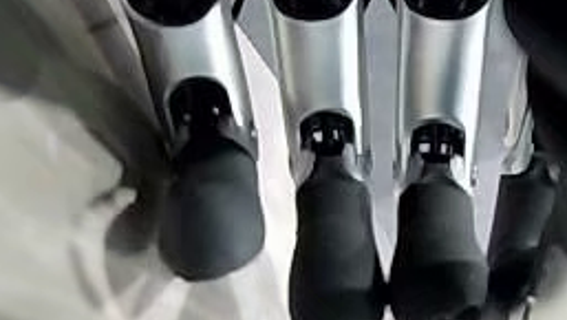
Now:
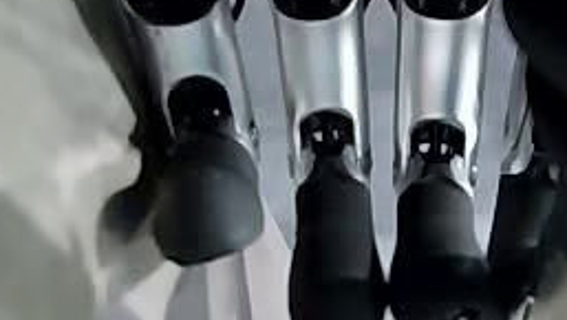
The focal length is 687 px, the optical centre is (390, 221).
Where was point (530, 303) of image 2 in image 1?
on the gripper
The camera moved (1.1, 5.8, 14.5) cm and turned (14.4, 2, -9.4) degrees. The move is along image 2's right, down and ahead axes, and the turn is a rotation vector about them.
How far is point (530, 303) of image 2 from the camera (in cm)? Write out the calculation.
In image 1: it moves with the camera, so can't triangulate
Depth ≈ 11.0 cm
